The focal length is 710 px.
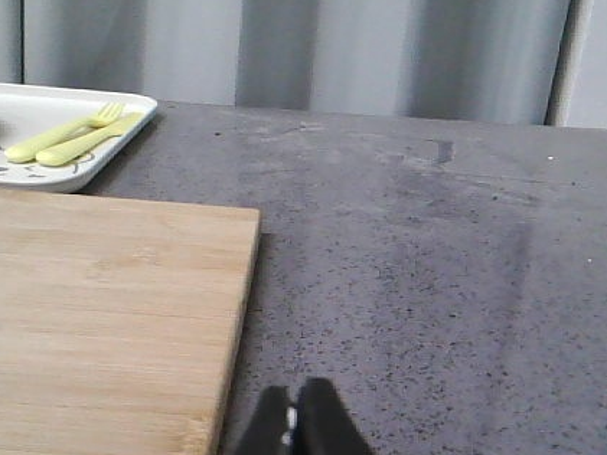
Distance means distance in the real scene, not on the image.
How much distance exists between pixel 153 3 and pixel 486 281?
525 millimetres

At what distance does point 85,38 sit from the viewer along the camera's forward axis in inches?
29.72

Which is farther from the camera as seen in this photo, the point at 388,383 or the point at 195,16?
the point at 195,16

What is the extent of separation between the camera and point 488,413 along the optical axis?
0.277 metres

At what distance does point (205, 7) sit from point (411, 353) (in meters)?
0.530

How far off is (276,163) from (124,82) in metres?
0.304

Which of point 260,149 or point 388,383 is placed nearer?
point 388,383

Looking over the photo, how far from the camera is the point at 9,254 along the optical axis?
1.114 feet

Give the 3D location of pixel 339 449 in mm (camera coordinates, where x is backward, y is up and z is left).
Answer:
(-89, -28, -5)

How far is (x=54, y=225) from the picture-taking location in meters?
0.374

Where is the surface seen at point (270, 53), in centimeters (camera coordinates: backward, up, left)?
(-75.1, 18.2, 3.5)

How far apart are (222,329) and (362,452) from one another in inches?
8.12

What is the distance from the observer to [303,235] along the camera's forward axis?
1.413ft

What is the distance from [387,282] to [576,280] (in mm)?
108

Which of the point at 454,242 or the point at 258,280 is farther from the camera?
the point at 454,242

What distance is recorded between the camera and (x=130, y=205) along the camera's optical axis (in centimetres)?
40.8

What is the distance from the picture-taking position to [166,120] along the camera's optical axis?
0.669 meters

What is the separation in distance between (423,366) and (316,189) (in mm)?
230

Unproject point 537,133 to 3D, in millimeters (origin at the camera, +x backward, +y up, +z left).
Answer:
(-717, 94, -233)

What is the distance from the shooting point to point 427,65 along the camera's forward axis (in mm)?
750

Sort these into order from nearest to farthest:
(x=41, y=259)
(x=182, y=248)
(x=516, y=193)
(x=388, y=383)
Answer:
(x=388, y=383) < (x=41, y=259) < (x=182, y=248) < (x=516, y=193)

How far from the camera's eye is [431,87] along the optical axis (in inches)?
29.92

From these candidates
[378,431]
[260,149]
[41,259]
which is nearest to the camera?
[378,431]
